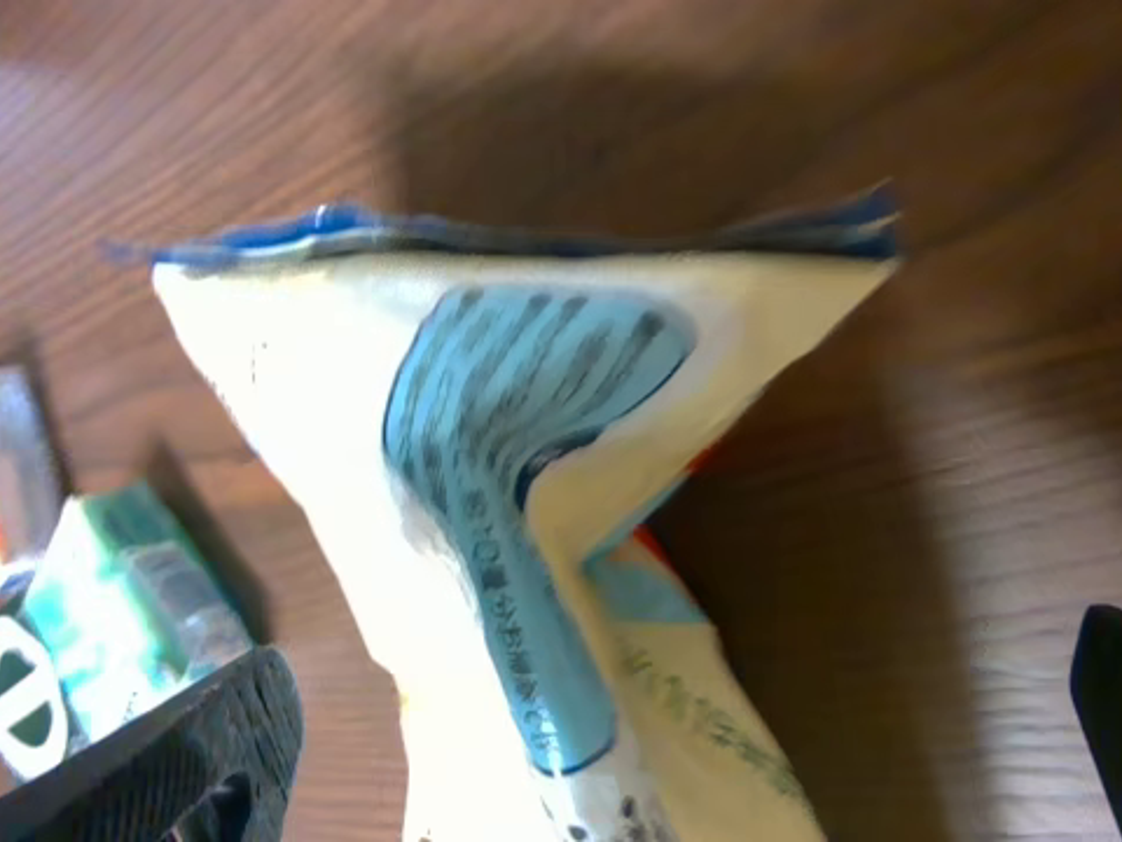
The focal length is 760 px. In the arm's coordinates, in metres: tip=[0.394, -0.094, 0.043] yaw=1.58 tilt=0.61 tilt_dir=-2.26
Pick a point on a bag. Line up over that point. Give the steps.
Bag: pixel (480, 382)
Spot straight below the gripper: (798, 593)
Gap right in the image ≈ -0.018 m
Gap up in the image ≈ 0.039 m
Image right, in the arm's axes = (cos(yaw), sin(yaw)) = (cos(1.58), sin(1.58)) = (-0.009, 1.000)
Image up, in the arm's axes = (-sin(yaw), cos(yaw)) = (-1.000, -0.009)
Move = gap right * image right + gap up * image up = -0.018 * (-0.009, 1.000) + 0.039 * (-1.000, -0.009) = (-0.039, -0.018) m
Goal = tip + move = (0.394, -0.094) + (-0.039, -0.018) = (0.355, -0.112) m
Length of the move = sqrt((-0.039)^2 + (-0.018)^2) = 0.043 m
Lined up before the move (within 0.02 m)? 0.043 >= 0.02, so no
